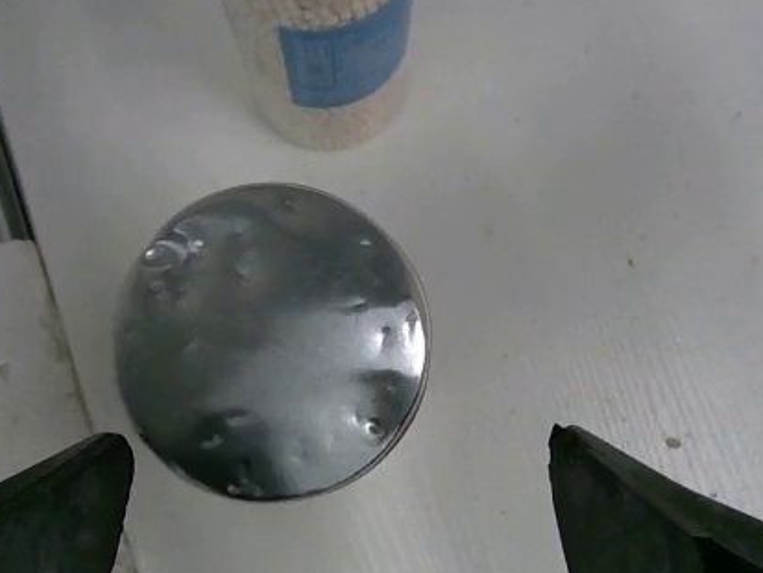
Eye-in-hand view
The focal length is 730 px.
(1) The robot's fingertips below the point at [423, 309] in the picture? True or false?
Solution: true
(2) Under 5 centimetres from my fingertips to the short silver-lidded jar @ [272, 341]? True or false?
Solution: true
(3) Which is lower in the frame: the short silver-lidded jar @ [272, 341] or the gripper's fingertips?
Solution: the gripper's fingertips
